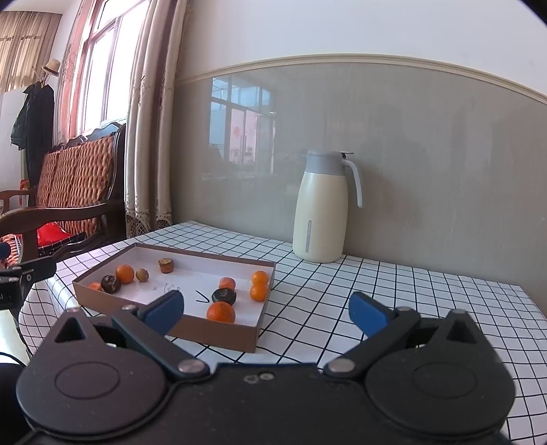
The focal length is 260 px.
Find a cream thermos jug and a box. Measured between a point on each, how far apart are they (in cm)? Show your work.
Cream thermos jug: at (321, 203), depth ≈ 59.1 cm
Box: at (196, 275), depth ≈ 51.6 cm
Gap across the image ≈ 31.9 cm
Depth gap = 59.1 − 51.6 = 7.5 cm
Distance = √(gap across the image² + depth gap²) = √(31.9² + 7.5²) = 32.8 cm
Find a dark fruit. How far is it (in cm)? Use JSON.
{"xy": [225, 294], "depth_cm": 41.5}
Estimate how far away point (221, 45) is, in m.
0.747
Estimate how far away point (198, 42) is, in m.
0.785
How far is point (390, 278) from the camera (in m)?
0.559
